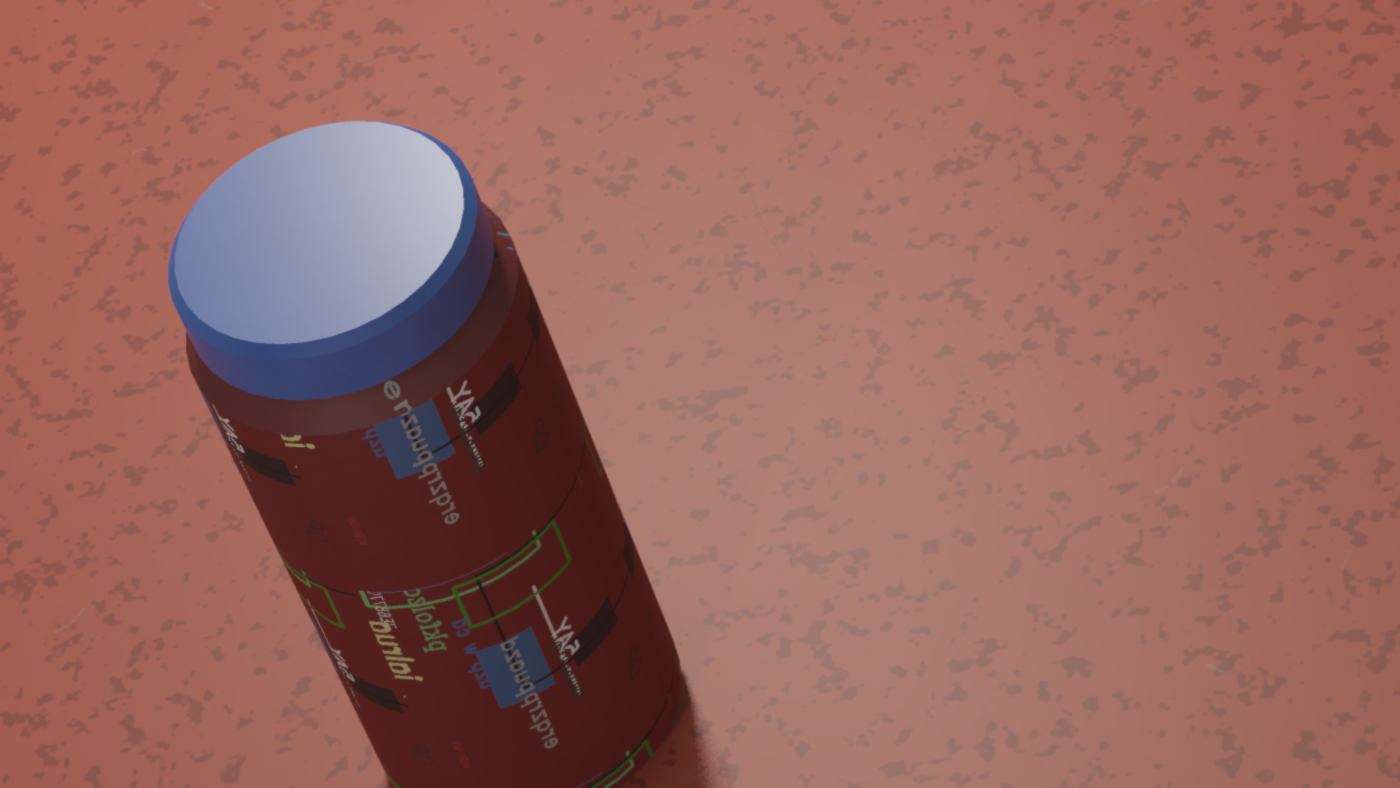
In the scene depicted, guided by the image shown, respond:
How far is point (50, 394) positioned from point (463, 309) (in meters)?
0.236

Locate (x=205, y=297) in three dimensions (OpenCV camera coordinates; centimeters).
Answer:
(-9.0, -1.7, 89.8)

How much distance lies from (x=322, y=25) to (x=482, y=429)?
0.918 ft

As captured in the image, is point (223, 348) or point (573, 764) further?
point (573, 764)

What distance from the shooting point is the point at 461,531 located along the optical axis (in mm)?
919

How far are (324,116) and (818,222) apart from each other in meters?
0.132

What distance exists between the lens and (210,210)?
0.913m

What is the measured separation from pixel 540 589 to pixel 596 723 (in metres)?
0.042

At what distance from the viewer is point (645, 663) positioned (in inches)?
38.41

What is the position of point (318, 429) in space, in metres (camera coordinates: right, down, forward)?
(-0.069, 0.006, 0.896)

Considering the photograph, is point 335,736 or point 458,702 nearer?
point 458,702

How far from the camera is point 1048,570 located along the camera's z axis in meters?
1.000

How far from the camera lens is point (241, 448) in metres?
0.913

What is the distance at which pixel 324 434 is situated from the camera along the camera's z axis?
89.5 centimetres

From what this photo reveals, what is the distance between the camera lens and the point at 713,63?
1.124m

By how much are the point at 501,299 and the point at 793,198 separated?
0.194 meters

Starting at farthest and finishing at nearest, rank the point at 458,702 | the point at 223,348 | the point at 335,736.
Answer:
the point at 335,736 → the point at 458,702 → the point at 223,348

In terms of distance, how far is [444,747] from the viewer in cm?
96.4

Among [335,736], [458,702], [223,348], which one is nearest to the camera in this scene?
[223,348]

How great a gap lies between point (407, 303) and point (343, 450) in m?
0.032

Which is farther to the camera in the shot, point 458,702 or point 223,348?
point 458,702

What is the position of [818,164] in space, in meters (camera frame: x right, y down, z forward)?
(0.026, -0.051, 1.094)

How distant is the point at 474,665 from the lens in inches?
37.17
